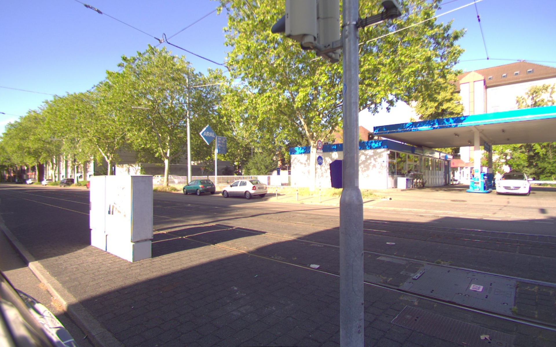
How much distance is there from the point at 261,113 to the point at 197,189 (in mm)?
10231

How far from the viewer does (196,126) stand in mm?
32459

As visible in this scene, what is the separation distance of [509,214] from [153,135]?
110 feet

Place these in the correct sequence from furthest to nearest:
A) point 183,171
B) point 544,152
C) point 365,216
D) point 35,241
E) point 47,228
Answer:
point 183,171 > point 544,152 > point 365,216 > point 47,228 > point 35,241

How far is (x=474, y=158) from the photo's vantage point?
162 ft

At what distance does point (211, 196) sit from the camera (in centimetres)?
2582

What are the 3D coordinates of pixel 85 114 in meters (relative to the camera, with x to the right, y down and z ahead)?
(-24.92, -7.49, 38.30)

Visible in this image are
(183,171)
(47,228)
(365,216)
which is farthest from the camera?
(183,171)

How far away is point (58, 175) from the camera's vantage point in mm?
79370

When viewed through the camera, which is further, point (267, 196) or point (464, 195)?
point (267, 196)

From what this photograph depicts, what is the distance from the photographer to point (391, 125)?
876 inches

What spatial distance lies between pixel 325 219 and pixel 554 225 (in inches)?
259

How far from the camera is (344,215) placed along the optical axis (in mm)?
10407

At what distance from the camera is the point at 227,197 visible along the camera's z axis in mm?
22910

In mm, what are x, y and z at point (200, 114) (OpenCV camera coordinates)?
(-9238, -7069, 36505)

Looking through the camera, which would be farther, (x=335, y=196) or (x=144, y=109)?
(x=144, y=109)

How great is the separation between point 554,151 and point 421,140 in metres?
23.0

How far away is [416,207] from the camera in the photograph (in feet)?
46.6

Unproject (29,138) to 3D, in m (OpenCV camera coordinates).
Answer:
(-53.92, -7.33, 63.79)

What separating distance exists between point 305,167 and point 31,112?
229ft

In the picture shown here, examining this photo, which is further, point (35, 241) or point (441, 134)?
point (441, 134)

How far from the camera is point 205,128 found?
3355 cm

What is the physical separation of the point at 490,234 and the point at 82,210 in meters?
14.9
